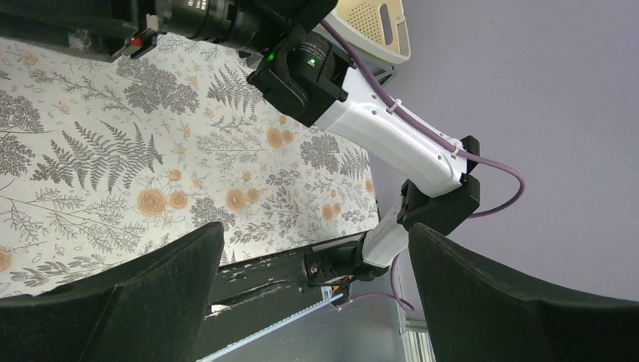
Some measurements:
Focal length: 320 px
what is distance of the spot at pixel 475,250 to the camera 85.6 cm.
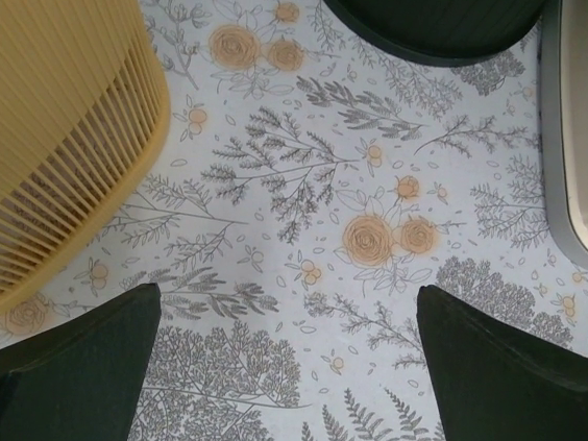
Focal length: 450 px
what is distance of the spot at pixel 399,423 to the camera 31.2 cm.
